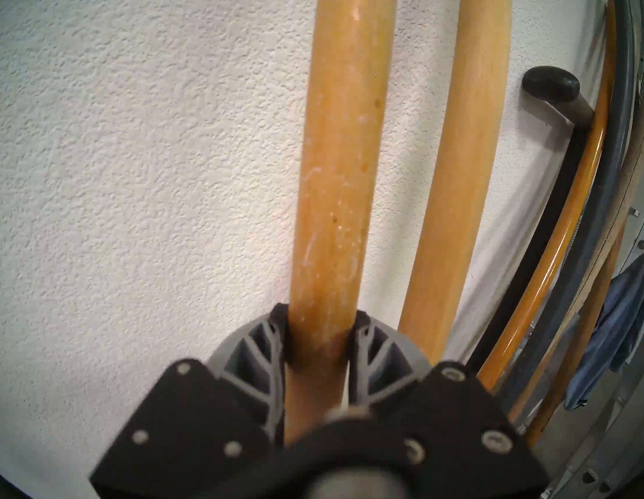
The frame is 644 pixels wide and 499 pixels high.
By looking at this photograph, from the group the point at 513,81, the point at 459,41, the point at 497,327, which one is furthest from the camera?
the point at 497,327

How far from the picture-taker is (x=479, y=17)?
0.398 feet

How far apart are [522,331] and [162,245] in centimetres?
36.3

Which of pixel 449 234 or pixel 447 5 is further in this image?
pixel 447 5

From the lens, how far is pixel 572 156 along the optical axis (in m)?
0.35

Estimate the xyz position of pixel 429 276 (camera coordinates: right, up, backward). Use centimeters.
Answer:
(5.8, -1.5, -15.0)

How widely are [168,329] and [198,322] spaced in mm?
21

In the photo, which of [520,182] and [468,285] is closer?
[520,182]

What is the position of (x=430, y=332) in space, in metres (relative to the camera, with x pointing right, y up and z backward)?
(0.061, -0.046, -0.155)

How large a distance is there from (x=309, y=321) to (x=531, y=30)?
14.07 inches

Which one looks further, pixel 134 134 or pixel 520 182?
pixel 520 182

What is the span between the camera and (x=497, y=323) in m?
0.50

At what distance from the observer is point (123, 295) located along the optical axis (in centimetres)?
16.1

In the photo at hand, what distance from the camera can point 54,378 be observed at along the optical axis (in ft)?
0.52

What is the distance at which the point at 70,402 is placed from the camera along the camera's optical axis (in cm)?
17.4

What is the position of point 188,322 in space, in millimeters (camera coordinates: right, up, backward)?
(-95, -53, -196)

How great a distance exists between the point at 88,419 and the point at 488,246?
501 mm

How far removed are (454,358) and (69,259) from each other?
0.66 m

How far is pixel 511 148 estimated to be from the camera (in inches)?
12.06

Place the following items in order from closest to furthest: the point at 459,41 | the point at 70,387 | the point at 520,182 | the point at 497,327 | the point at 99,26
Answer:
the point at 99,26 < the point at 459,41 < the point at 70,387 < the point at 520,182 < the point at 497,327

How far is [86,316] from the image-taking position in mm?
154

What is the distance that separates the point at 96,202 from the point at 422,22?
232 millimetres

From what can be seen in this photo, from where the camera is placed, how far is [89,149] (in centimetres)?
11.7
